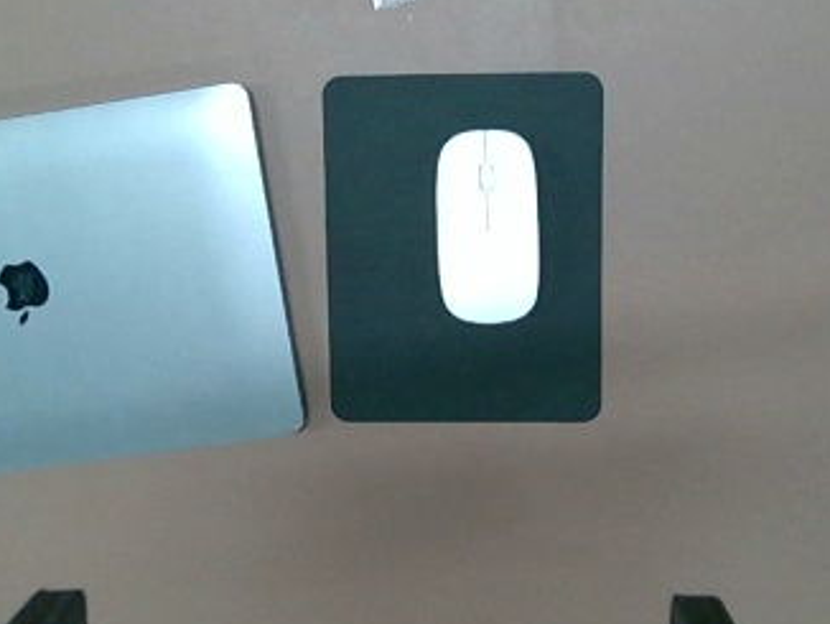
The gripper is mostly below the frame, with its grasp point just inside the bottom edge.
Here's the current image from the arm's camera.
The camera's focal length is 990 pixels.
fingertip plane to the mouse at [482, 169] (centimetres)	42
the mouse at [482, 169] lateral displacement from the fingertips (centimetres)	3 to the right
